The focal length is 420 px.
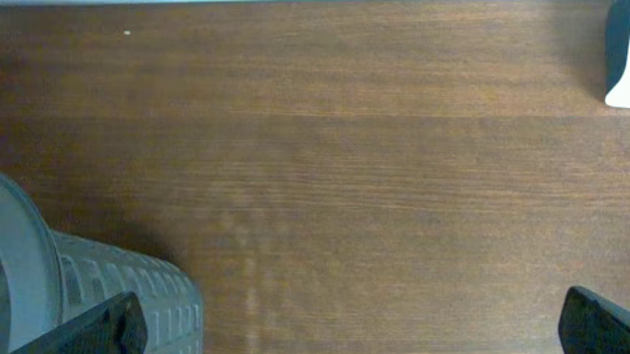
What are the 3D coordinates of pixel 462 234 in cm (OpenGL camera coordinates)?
(15.3, -6.0, -42.5)

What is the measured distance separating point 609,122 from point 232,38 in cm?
44.0

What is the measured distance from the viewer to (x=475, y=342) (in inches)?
15.85

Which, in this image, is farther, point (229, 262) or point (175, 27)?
point (175, 27)

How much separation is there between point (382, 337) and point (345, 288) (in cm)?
5.9

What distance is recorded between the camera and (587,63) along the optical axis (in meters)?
0.444

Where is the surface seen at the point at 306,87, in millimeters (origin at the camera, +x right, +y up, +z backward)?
(-9, 102, -484)

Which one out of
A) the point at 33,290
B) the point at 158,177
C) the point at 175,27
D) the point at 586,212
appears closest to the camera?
the point at 33,290

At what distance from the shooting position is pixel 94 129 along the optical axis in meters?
0.509

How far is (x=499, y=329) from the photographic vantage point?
40.2cm

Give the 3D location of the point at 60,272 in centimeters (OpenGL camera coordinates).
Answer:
(-10.4, -3.9, -18.5)

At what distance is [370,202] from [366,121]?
90 millimetres

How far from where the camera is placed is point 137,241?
1.552ft

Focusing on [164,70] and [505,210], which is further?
[164,70]

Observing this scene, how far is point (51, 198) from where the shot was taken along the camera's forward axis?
498 mm

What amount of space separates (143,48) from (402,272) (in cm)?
40.0

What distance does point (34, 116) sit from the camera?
1.717ft

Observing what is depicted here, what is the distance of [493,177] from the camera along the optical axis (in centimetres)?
43.3

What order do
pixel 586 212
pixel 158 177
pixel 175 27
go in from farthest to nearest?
pixel 175 27
pixel 158 177
pixel 586 212

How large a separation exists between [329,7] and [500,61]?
0.211 meters

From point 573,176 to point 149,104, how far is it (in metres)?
0.479

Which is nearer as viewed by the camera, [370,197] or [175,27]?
[370,197]

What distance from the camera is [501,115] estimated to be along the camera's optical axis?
44.6 cm
